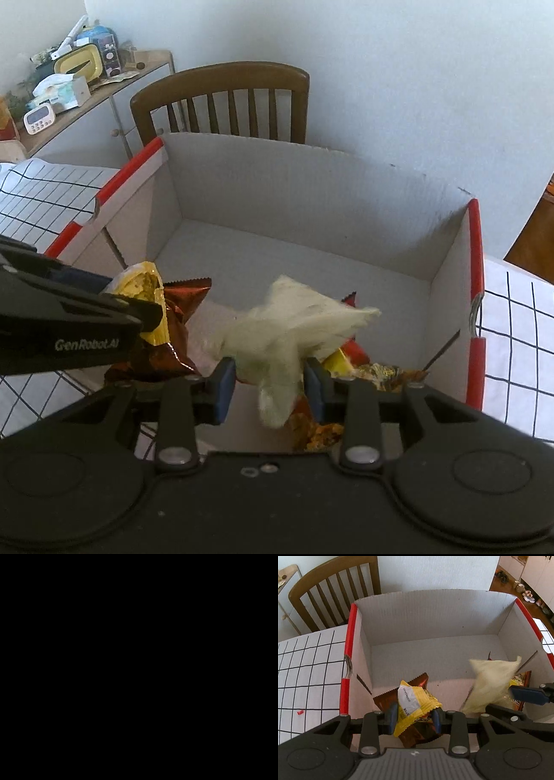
the spot at pixel (321,677) vs the brown wrapper at (416,681) farther = The spot at pixel (321,677).
the black-gridded white cloth at (292,664) distance from the spot at pixel (391,731) = 0.32m.
the spot at pixel (453,708) distance from the spot at pixel (505,641) = 0.18m.
nearest to cam (the yellow foil snack packet at (414,703)|the spot at pixel (320,658)) = The yellow foil snack packet at (414,703).
direct distance the spot at pixel (507,570)–the yellow foil snack packet at (414,703) = 2.86m.
the brown wrapper at (416,681) / the spot at pixel (403,629) distance = 0.10m.
the spot at pixel (321,677) distance from the spot at pixel (320,658) = 0.05m.
viewer distance to the black-gridded white cloth at (292,664) = 0.27m.
